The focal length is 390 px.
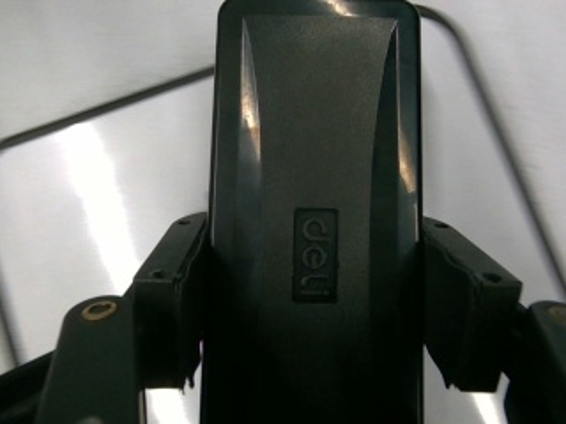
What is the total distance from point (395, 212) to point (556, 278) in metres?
0.07

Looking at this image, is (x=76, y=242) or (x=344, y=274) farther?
(x=76, y=242)

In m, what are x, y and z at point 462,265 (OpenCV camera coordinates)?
(0.032, 0.010, 0.069)

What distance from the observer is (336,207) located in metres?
0.08

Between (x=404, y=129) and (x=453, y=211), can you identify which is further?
(x=453, y=211)

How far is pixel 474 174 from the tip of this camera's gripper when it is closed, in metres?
0.06

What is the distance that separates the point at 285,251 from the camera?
0.251ft

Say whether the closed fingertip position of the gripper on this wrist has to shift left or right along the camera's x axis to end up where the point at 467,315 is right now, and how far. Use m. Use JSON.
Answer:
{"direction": "right", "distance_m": 0.026}

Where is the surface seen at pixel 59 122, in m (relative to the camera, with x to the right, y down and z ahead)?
(-0.070, -0.028, 0.117)

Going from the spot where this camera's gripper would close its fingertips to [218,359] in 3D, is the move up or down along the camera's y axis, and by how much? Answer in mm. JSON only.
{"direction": "down", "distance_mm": 23}

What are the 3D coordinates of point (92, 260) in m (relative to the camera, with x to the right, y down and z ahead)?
(-0.057, 0.015, 0.113)

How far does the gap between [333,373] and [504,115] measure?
10.2cm

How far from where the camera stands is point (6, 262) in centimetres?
11.2

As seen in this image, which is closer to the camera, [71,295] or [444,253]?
[444,253]

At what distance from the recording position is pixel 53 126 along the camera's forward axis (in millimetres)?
117

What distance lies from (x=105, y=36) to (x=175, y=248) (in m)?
0.09

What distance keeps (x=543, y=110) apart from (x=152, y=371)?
138 mm

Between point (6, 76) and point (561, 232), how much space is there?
0.603ft

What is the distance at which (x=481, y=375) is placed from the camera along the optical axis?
0.07 metres

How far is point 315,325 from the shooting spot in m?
0.07

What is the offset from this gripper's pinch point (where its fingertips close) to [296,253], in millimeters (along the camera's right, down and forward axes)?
(-2, 2, -36)

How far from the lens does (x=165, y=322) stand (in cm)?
6.2

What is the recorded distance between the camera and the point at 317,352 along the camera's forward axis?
75 mm

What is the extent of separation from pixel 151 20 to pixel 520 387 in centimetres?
13.6

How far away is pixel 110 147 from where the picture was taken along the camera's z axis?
0.381 feet
